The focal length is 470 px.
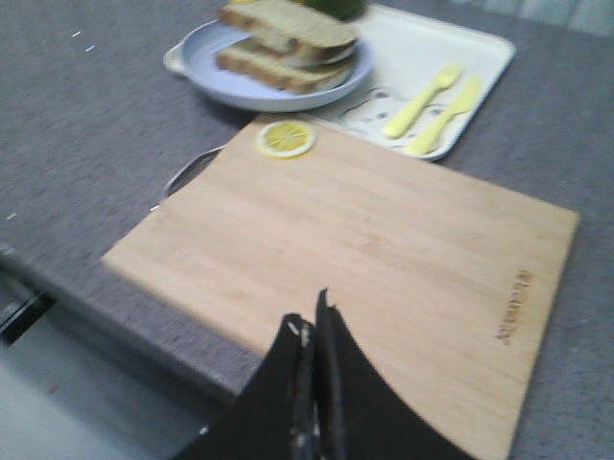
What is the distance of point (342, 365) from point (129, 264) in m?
0.331

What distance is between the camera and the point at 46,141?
1.679ft

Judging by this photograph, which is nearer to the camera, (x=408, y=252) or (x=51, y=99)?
(x=408, y=252)

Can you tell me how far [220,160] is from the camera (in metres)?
0.464

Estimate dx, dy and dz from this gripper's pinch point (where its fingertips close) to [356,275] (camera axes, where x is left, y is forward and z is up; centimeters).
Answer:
(-3.8, 25.7, -1.3)

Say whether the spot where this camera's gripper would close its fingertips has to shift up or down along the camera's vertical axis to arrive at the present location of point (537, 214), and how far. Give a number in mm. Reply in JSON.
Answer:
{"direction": "up", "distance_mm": 36}

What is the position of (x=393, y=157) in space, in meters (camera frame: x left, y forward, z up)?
(-0.088, 0.464, 0.060)

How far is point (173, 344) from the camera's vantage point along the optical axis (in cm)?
35.2

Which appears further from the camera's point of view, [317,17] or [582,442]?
[317,17]

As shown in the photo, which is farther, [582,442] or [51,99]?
[51,99]

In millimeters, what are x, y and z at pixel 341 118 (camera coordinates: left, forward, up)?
(-42, 531, 113)

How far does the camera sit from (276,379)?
8.3cm

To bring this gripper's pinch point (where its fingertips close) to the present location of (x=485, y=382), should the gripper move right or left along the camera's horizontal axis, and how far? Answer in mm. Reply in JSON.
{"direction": "right", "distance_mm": 117}

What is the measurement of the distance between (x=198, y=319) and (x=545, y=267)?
0.273 metres

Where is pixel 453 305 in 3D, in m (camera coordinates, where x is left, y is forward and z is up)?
(-0.111, 0.353, -0.064)

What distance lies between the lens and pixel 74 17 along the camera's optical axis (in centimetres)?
70.2

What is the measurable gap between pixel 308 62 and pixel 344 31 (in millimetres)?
71

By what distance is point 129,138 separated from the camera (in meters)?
0.514

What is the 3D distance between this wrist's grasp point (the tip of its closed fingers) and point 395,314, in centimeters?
24.5

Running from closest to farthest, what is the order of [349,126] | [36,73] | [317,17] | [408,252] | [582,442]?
1. [582,442]
2. [408,252]
3. [349,126]
4. [317,17]
5. [36,73]

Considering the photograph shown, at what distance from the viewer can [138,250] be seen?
391 millimetres

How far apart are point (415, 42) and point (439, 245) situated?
0.360 m

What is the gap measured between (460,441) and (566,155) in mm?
331

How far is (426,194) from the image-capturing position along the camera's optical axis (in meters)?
0.430

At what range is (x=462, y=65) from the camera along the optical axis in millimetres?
596

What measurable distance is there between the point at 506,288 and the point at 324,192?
0.565 feet

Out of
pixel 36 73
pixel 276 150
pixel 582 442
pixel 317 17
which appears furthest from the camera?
pixel 36 73
